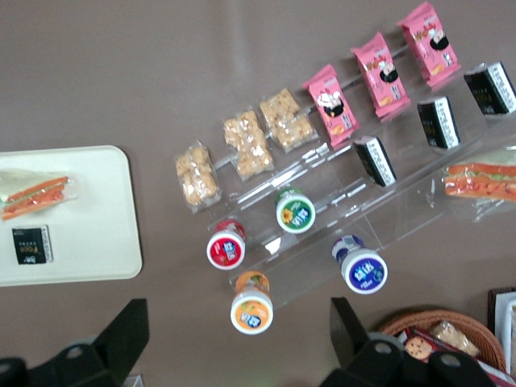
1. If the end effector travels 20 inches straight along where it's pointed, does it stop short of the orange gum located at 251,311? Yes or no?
no
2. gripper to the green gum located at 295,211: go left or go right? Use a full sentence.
The lateral correction needed for the green gum located at 295,211 is to the right.
